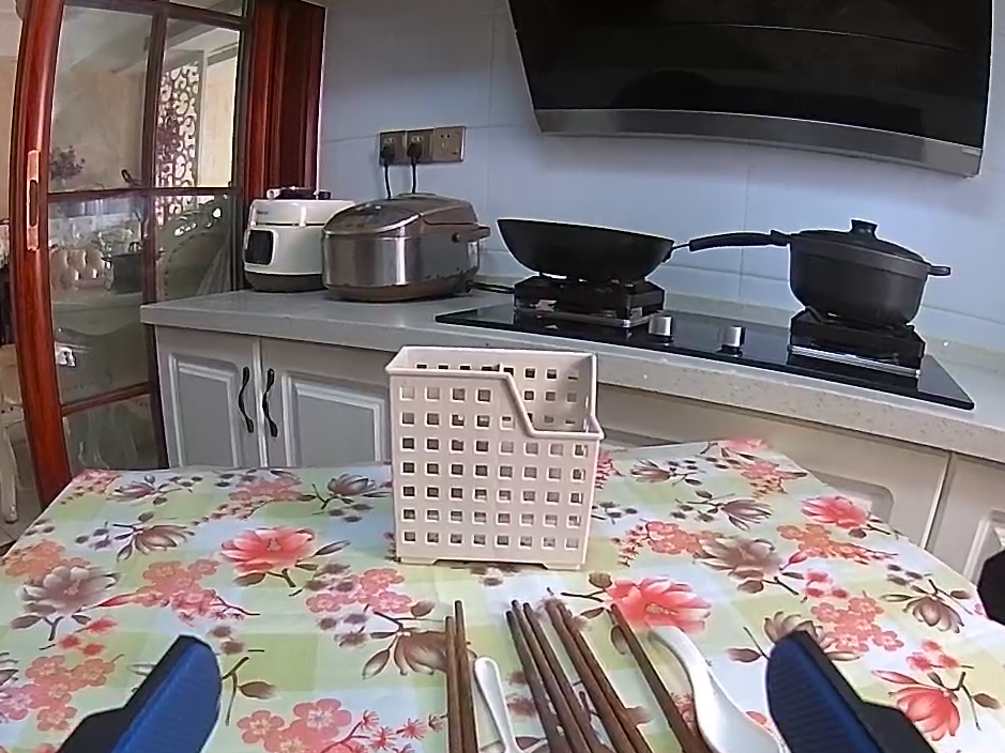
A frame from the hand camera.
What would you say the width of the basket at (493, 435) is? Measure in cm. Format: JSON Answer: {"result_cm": 14.2}
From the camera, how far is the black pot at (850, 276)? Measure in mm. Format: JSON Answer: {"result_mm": 826}
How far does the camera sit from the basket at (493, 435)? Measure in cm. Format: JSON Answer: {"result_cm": 44.7}
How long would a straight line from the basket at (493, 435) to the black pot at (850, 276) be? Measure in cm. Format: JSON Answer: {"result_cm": 68.1}
